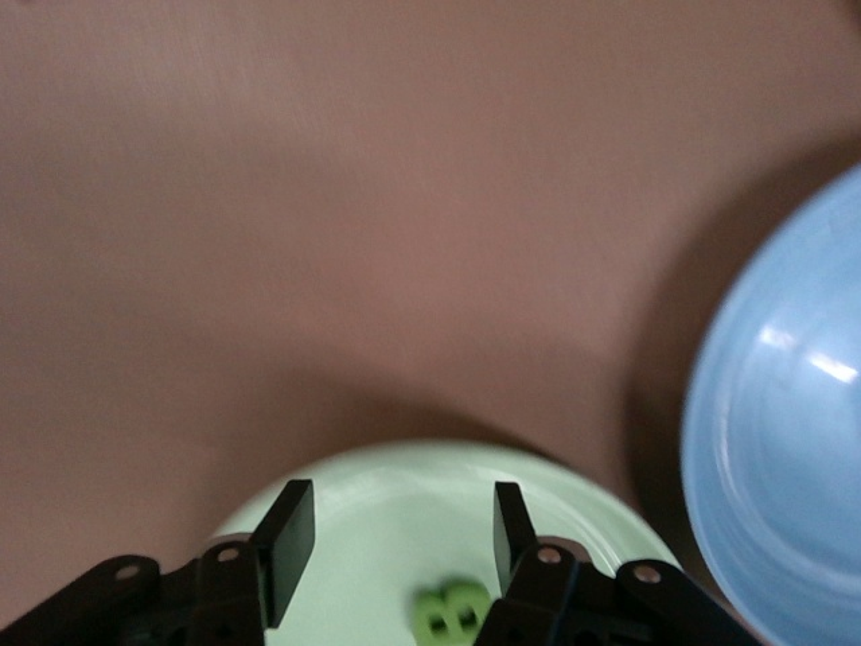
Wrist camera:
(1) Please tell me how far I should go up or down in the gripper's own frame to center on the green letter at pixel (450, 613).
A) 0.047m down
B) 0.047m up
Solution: A
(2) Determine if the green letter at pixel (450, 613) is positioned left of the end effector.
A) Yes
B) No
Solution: B
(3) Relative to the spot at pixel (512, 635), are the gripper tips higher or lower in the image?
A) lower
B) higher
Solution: B
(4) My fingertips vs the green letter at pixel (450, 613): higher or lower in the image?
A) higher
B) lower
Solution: A
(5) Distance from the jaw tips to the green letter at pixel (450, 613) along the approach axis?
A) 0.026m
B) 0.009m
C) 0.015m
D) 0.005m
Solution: A
